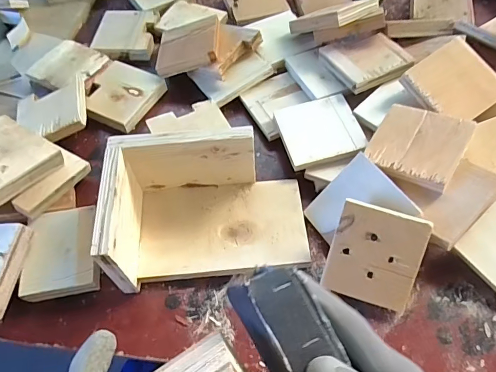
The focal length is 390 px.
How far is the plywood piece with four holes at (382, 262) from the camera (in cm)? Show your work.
Endpoints: (390, 209), (361, 300)
Physical span: about 9.2 cm
Span in the image = sqrt((390 - 361)^2 + (300 - 209)^2) = 96 px
Distance from the camera = focal length * physical span / span in the image = 390 * 9.2 / 96 = 37.4 cm
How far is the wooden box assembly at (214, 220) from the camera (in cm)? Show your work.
Endpoints: (95, 210), (302, 209)
Physical span: about 20.6 cm
Span in the image = sqrt((302 - 95)^2 + (210 - 209)^2) = 207 px
Distance from the camera = focal length * physical span / span in the image = 390 * 20.6 / 207 = 38.8 cm
